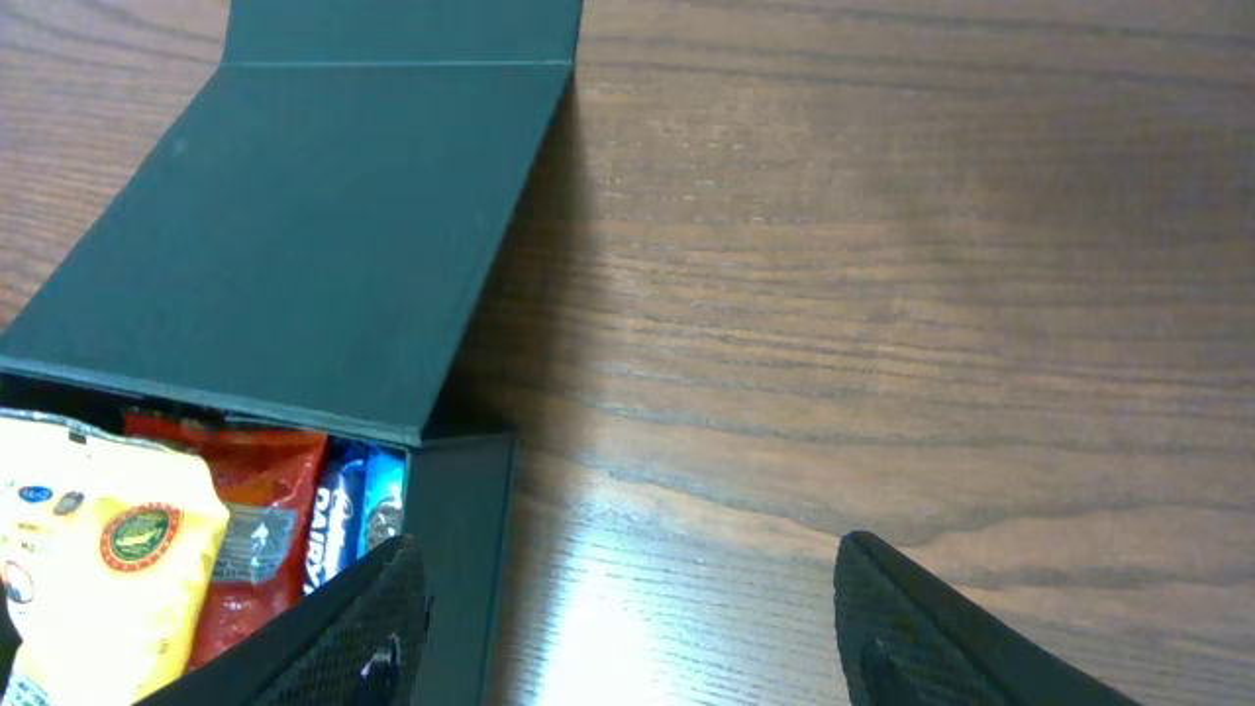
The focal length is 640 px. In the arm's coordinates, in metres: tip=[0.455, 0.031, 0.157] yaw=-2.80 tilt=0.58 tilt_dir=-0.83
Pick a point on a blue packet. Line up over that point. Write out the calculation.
Blue packet: at (385, 467)
Where the gripper would land: (726, 478)
Offset right in the image ~ -0.128 m
Offset up in the image ~ 0.004 m
Image right, in the arm's axes = (cos(yaw), sin(yaw)) = (cos(-2.80), sin(-2.80)) = (-0.942, -0.335)
Image up, in the arm's axes = (-sin(yaw), cos(yaw)) = (0.335, -0.942)
Move = offset right * image right + offset up * image up = -0.128 * (-0.942, -0.335) + 0.004 * (0.335, -0.942) = (0.122, 0.039) m
Target = tip + move = (0.455, 0.031) + (0.122, 0.039) = (0.577, 0.070) m
Distance to move = sqrt(0.122**2 + 0.039**2) = 0.128 m
Lined up already (within 0.02 m)? 0.128 >= 0.02, so no
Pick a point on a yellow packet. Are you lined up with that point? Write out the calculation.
Yellow packet: at (114, 516)
Where the gripper would land: (726, 478)
Offset right in the image ~ -0.213 m
Offset up in the image ~ -0.012 m
Image right, in the arm's axes = (cos(yaw), sin(yaw)) = (cos(-2.80), sin(-2.80)) = (-0.942, -0.335)
Image up, in the arm's axes = (-sin(yaw), cos(yaw)) = (0.335, -0.942)
Move = offset right * image right + offset up * image up = -0.213 * (-0.942, -0.335) + (-0.012) * (0.335, -0.942) = (0.197, 0.083) m
Target = tip + move = (0.455, 0.031) + (0.197, 0.083) = (0.652, 0.114) m
Distance to move = sqrt(0.197**2 + 0.083**2) = 0.214 m
Lined up (within 0.02 m)? 0.214 >= 0.02, so no
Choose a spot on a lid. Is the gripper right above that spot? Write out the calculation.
Lid: at (263, 287)
Where the gripper would land: (726, 478)
Offset right in the image ~ -0.174 m
Offset up in the image ~ 0.075 m
Image right, in the arm's axes = (cos(yaw), sin(yaw)) = (cos(-2.80), sin(-2.80)) = (-0.942, -0.335)
Image up, in the arm's axes = (-sin(yaw), cos(yaw)) = (0.335, -0.942)
Move = offset right * image right + offset up * image up = -0.174 * (-0.942, -0.335) + 0.075 * (0.335, -0.942) = (0.189, -0.012) m
Target = tip + move = (0.455, 0.031) + (0.189, -0.012) = (0.644, 0.019) m
Distance to move = sqrt(0.189**2 + (-0.012)**2) = 0.189 m
Lined up (within 0.02 m)? 0.189 >= 0.02, so no
